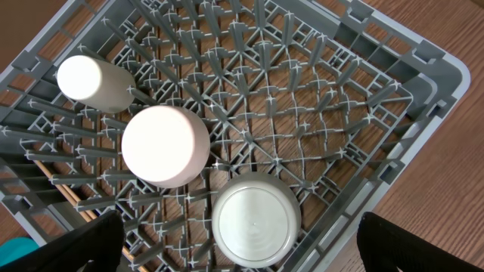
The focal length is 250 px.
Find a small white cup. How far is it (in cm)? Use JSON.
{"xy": [94, 81], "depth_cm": 30.7}
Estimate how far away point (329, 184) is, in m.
0.357
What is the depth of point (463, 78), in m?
0.274
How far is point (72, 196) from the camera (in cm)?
38.7
